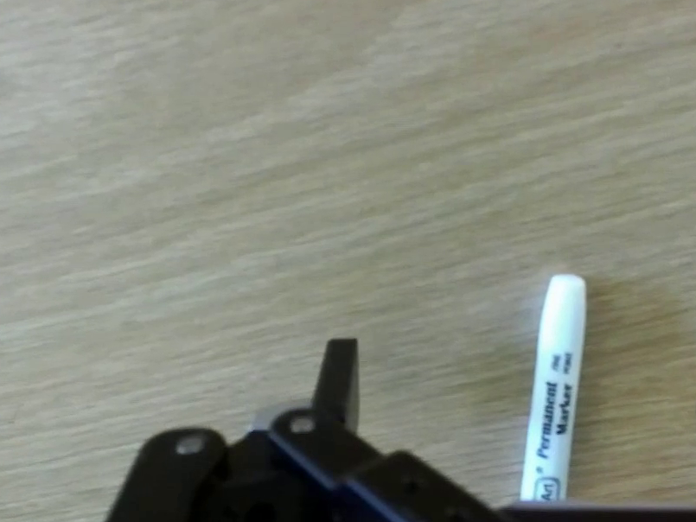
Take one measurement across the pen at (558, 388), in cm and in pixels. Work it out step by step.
True size ≈ 1.2 cm
Edge pixels: (533, 385), (578, 391)
Size in the image = sqrt((578 - 533)^2 + (391 - 385)^2) = 45 px
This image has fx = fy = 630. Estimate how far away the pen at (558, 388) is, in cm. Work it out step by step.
Distance = focal length * true size / size in the image = 630 * 1.2 / 45 = 16.8 cm
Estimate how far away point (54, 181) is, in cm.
15.6
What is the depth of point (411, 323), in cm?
17.4
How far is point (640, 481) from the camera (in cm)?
19.5
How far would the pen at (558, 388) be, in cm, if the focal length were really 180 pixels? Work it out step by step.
Distance = focal length * true size / size in the image = 180 * 1.2 / 45 = 4.8 cm
